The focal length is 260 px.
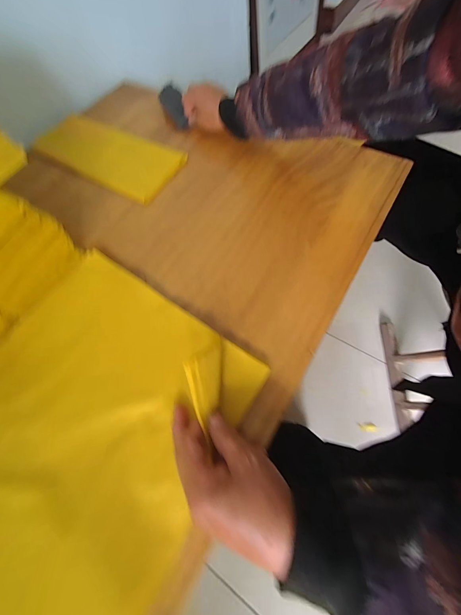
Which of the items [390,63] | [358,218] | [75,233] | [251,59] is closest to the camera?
[390,63]

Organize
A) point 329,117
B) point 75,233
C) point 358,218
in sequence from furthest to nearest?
point 75,233 → point 358,218 → point 329,117

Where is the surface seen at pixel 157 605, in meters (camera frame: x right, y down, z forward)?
(-0.058, 0.235, 0.243)

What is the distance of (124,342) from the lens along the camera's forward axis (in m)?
0.32

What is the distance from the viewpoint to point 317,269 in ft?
1.11

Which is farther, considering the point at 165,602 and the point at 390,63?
the point at 165,602

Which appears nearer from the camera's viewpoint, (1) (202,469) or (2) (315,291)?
(1) (202,469)

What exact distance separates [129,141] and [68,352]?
394 millimetres

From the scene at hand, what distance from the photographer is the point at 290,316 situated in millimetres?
321

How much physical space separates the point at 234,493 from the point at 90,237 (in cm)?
38.5

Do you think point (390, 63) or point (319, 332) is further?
point (319, 332)

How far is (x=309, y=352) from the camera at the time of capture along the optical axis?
30.7 centimetres

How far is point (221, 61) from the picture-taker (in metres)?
1.13

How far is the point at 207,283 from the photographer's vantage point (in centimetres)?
34.5

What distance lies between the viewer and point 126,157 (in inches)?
17.44

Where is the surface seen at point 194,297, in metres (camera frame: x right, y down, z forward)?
(-0.047, -0.017, 0.338)

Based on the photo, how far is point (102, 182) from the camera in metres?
0.44

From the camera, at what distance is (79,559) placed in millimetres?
253

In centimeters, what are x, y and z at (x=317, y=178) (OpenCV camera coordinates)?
(14.0, -21.0, 39.5)

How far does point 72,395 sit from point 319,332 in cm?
28.7

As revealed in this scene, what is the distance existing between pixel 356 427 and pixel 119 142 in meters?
0.82

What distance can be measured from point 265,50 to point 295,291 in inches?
57.19

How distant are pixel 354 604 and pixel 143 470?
0.18 meters
